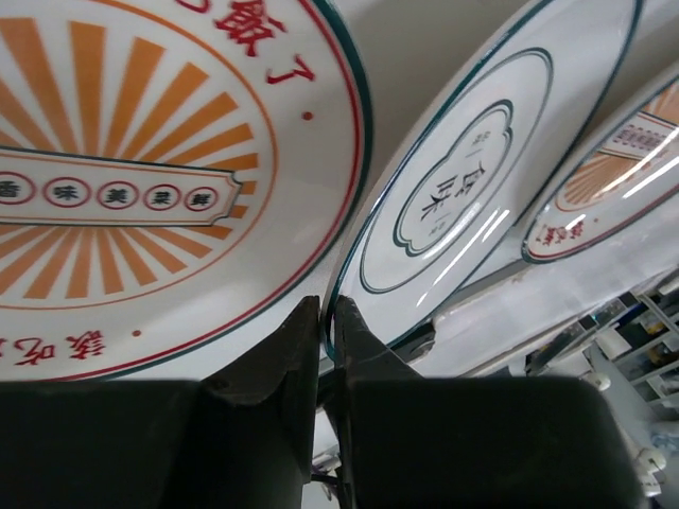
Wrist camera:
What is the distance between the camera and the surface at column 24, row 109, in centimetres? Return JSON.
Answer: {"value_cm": 9.4}
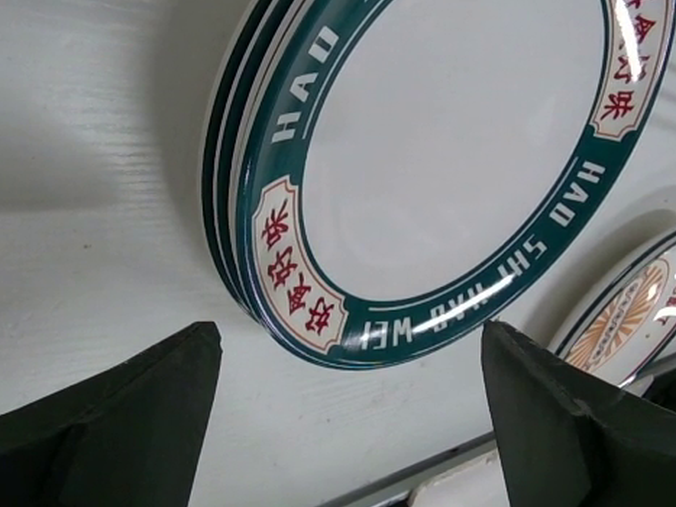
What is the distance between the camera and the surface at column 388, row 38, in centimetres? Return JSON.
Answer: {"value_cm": 16.4}
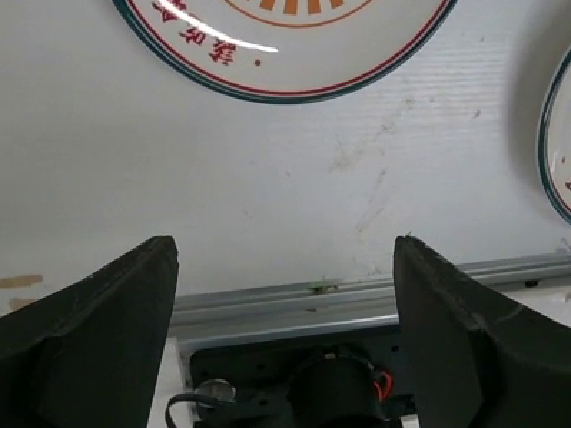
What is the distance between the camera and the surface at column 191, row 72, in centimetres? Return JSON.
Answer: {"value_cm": 27.8}
